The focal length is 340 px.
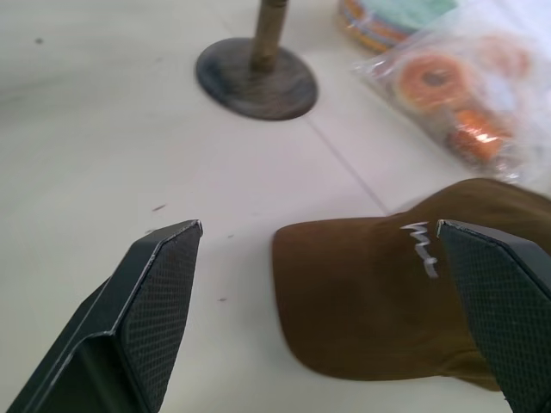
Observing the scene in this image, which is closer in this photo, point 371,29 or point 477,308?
point 477,308

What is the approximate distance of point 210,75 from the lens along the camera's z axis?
386mm

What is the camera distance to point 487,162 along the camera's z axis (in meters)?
0.399

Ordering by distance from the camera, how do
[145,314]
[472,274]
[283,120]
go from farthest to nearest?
[283,120], [472,274], [145,314]

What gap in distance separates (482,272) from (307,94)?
1.220 feet

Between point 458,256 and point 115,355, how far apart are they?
0.088 m

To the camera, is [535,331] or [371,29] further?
[371,29]

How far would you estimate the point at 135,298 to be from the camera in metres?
0.062

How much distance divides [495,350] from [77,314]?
8.9 cm

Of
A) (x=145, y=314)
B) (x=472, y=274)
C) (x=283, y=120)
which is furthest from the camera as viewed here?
(x=283, y=120)

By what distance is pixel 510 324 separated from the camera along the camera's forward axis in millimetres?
72

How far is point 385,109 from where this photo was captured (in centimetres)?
45.3

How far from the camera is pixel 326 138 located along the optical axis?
1.299ft

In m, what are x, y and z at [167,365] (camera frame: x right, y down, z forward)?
(-0.023, 0.036, 0.075)

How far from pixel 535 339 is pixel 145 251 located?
8.1 centimetres

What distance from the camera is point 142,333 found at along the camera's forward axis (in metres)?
0.064

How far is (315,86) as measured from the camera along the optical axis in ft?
1.420

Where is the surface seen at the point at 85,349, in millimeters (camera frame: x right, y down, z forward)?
(-31, 24, 56)

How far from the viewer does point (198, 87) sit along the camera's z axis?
382 mm

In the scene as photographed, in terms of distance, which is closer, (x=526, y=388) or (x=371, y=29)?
(x=526, y=388)

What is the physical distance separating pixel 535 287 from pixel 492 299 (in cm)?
1.4

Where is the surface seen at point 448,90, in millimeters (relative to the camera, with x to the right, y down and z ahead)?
(220, -143, 416)
